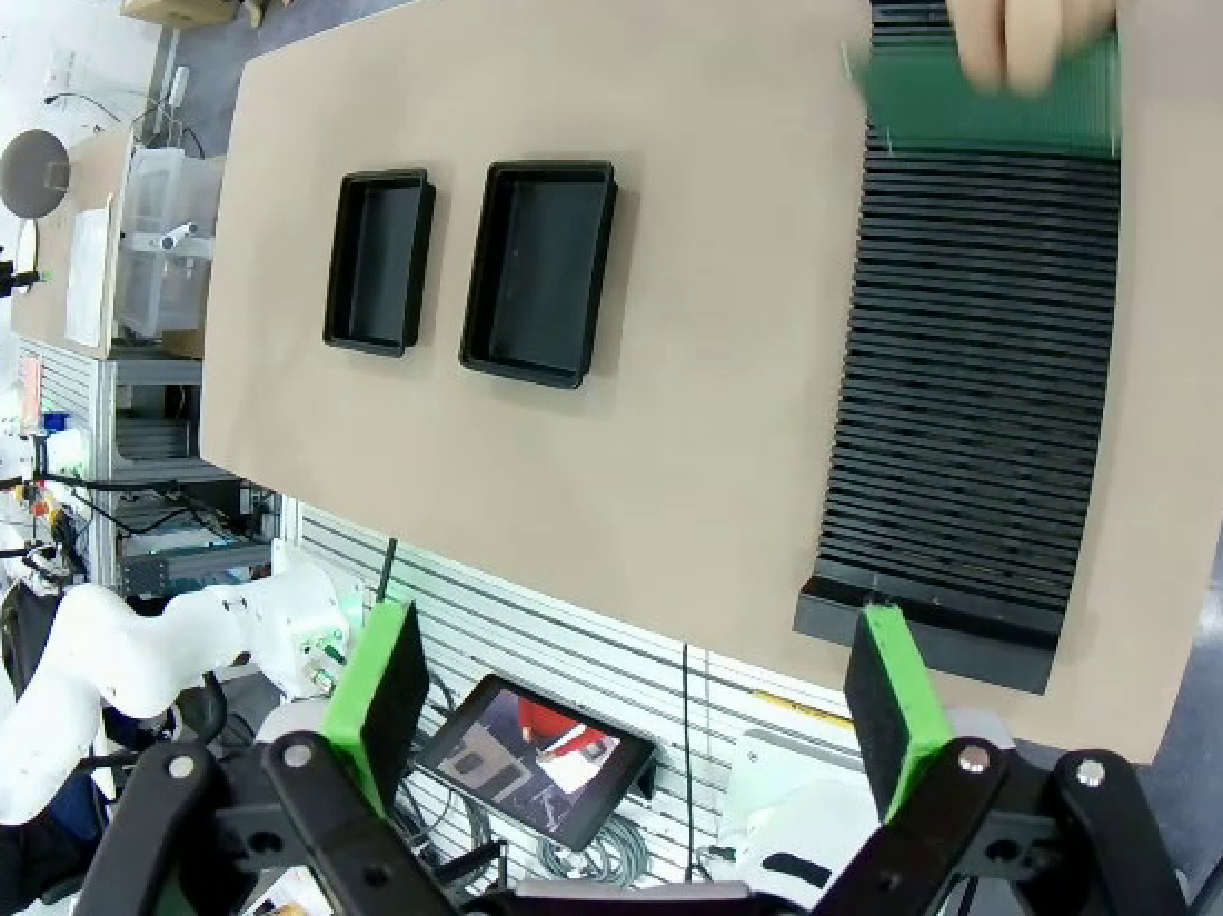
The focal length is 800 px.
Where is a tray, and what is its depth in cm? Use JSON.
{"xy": [543, 236], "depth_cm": 70.1}
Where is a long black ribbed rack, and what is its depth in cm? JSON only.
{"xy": [988, 250], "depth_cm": 47.1}
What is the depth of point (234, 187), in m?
1.016
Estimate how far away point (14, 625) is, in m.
1.637
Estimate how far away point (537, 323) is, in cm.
70.4
